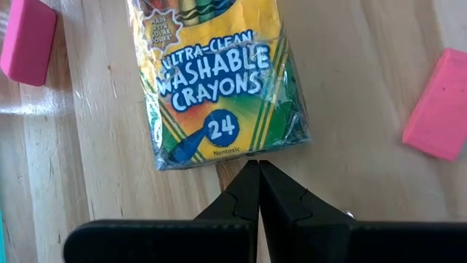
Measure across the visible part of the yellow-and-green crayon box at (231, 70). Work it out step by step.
Actual size ≈ 7.0 cm
Endpoints: (143, 86), (292, 59)
Apparent size = √((292 − 143)² + (86 − 59)²) = 151 px
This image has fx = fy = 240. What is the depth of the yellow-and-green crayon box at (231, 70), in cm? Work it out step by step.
Distance = focal length × actual size / apparent size = 240 × 7.0 / 151 = 11.1 cm
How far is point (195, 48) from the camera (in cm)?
10.6
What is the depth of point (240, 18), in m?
0.103
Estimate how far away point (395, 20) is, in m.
0.116
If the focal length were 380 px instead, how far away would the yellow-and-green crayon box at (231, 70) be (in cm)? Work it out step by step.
Distance = focal length × actual size / apparent size = 380 × 7.0 / 151 = 17.6 cm
